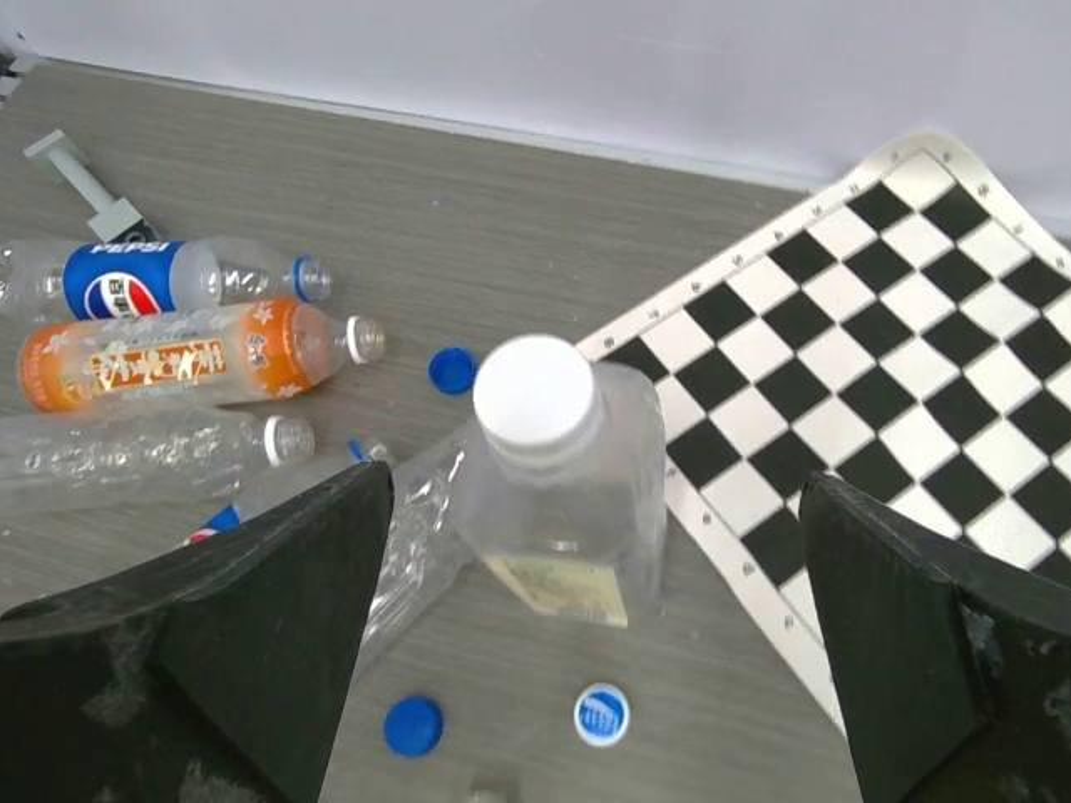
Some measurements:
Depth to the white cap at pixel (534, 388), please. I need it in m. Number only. 0.226
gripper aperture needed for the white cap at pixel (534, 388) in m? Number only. 0.038
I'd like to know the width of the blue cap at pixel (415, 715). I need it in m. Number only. 0.032
